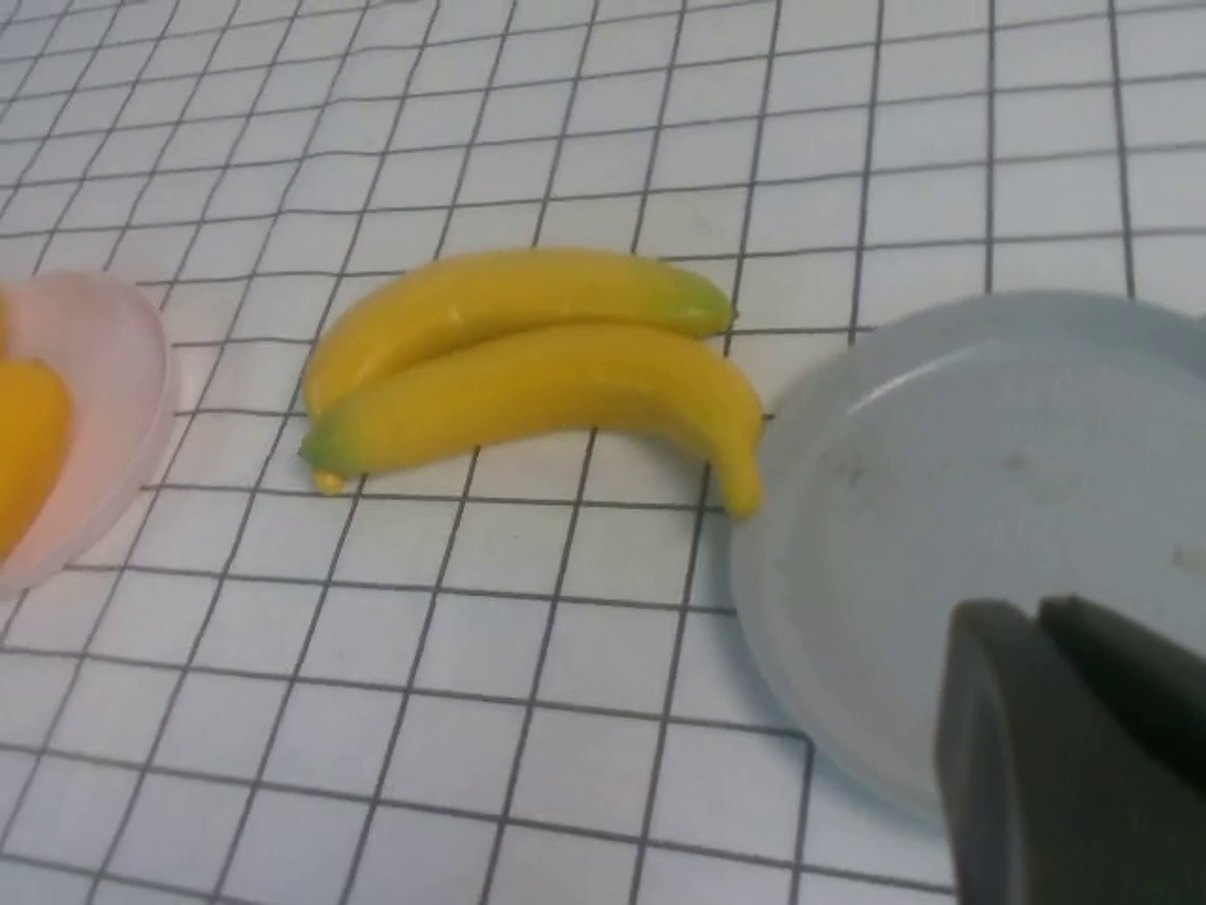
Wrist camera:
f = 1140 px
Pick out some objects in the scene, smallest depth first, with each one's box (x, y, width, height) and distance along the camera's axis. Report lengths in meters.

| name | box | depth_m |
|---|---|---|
| gray plate | [731, 292, 475, 524] | 0.392 |
| yellow banana | [300, 324, 461, 193] | 0.416 |
| yellow banana | [303, 249, 430, 170] | 0.462 |
| pink plate | [0, 273, 177, 327] | 0.566 |

